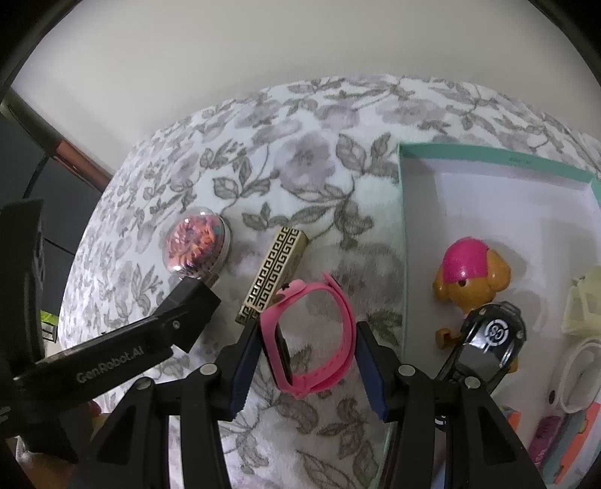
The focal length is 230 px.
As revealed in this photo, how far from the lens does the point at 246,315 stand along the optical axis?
0.509ft

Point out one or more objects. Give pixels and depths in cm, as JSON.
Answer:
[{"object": "pink watch", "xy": [311, 331], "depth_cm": 15.1}, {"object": "teal-rimmed box", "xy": [432, 219], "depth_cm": 14.4}, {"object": "black toy car", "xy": [484, 342], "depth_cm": 7.3}, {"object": "gold patterned bar", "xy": [274, 274], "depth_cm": 16.0}, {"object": "pink cap", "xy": [469, 271], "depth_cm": 9.4}]

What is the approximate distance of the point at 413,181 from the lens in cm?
15.7

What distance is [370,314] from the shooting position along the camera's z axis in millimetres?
142

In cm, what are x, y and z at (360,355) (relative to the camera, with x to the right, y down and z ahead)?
(2.7, 4.4, 10.4)

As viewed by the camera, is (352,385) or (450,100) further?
(450,100)

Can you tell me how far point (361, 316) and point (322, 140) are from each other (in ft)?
0.573

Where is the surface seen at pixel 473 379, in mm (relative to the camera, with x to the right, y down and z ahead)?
(65, 44, 63)

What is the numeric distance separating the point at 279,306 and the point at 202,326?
7.7 cm

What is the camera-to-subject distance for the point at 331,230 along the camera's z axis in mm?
173

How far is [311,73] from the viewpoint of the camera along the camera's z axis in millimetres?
281

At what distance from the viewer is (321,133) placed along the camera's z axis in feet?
0.710

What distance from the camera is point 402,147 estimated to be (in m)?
0.143

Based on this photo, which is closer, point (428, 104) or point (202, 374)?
point (202, 374)

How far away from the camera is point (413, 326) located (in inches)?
4.96

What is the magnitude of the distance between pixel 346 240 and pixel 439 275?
0.072m

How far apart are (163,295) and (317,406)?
0.623 ft

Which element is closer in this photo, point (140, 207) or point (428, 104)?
point (428, 104)
